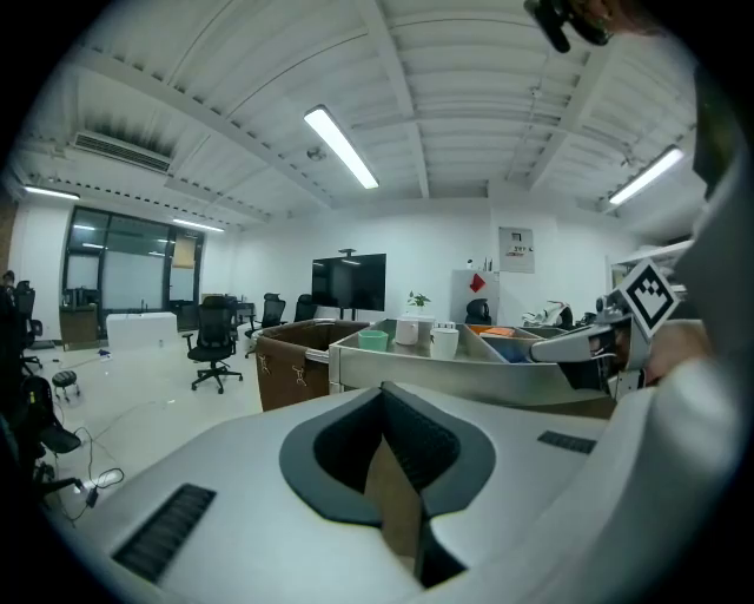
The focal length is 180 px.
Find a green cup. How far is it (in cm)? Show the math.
Pixel: (374, 340)
Edges: (358, 340), (388, 340)
Apparent size = 388 - 358 = 30 px
Physical size ≈ 6.8 cm
Distance from the camera = focal length × physical size / apparent size = 180 × 6.8 / 30 = 40.8 cm
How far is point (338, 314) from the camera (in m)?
2.896
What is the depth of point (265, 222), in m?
3.506
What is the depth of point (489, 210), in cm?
215.2
